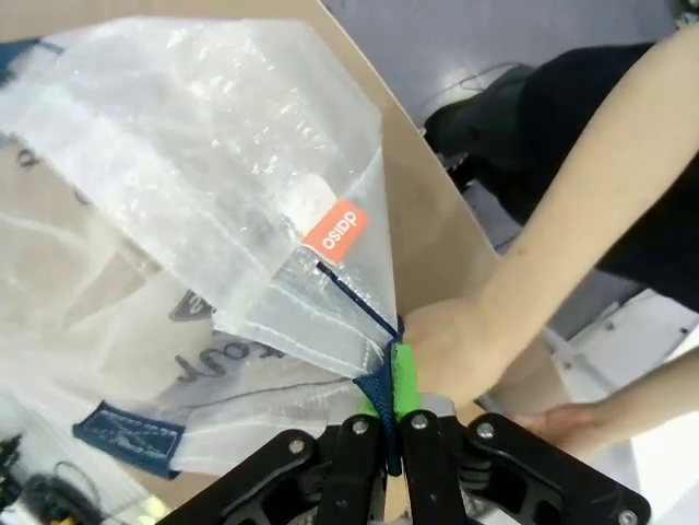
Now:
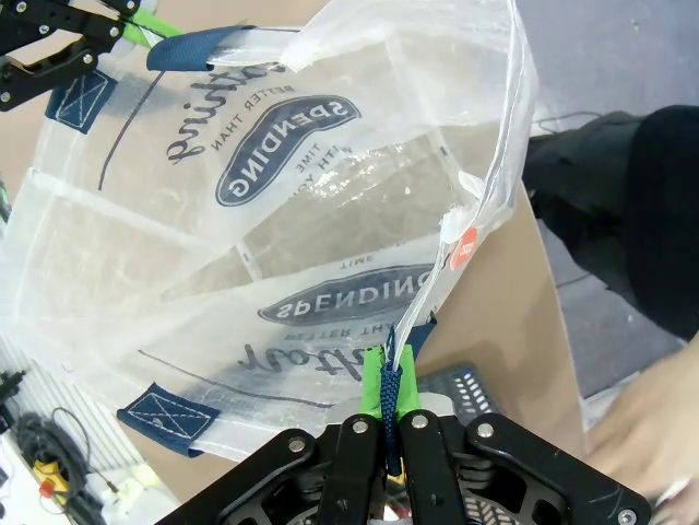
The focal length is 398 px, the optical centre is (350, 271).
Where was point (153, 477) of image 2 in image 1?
[161, 507]
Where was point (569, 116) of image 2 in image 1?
[489, 70]
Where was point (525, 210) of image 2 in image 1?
[436, 164]
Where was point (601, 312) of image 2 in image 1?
hidden
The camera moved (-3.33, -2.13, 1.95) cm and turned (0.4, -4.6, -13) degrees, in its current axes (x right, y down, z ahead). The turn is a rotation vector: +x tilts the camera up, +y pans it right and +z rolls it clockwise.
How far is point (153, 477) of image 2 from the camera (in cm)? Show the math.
Same point in image 1: (161, 507)
Lens distortion: too large to triangulate
Depth by eye ≈ 67.5 cm
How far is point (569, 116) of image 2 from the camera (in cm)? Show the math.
Same point in image 1: (489, 70)
Lens distortion: too large to triangulate
Depth by eye ≈ 117.2 cm
